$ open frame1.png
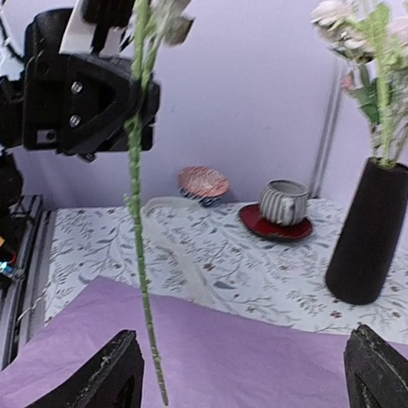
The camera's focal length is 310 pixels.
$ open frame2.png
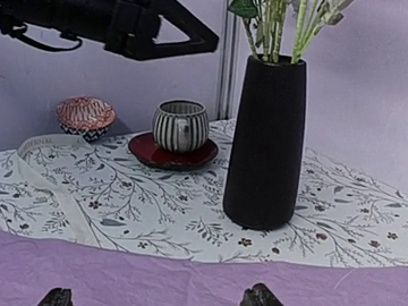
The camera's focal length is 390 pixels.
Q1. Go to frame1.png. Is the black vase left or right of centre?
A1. Right.

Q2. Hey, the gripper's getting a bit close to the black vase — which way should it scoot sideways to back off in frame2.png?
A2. Left.

